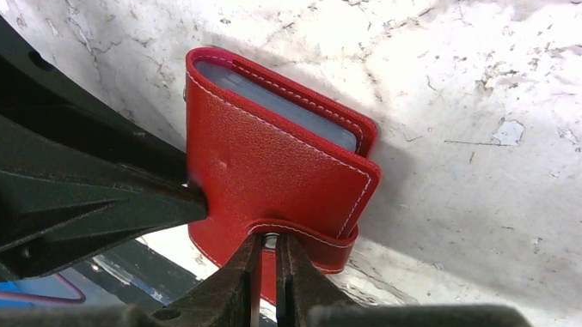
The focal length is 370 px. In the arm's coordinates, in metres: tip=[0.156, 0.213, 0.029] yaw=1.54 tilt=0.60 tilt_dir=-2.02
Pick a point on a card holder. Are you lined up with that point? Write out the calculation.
Card holder: pixel (287, 178)
Spot straight below the gripper: (299, 211)
Offset right in the picture ≈ 0.006 m (measured in the arm's xy plane; from this camera angle, the point appears left of the landing spot)
Offset up in the picture ≈ 0.031 m
Picture right, in the arm's axes = (cos(yaw), sin(yaw)) = (cos(1.54), sin(1.54)) = (0.031, 1.000)
Picture up, in the arm's axes = (-sin(yaw), cos(yaw)) = (-1.000, 0.031)
Move = offset right · picture right + offset up · picture up = 0.006 · (0.031, 1.000) + 0.031 · (-1.000, 0.031) = (-0.031, 0.007) m
Target = tip + move = (0.156, 0.213) + (-0.031, 0.007) = (0.125, 0.220) m
Distance to move = √((-0.031)² + 0.007²) = 0.032 m
Lined up (within 0.02 m)? 0.032 ≥ 0.02, so no
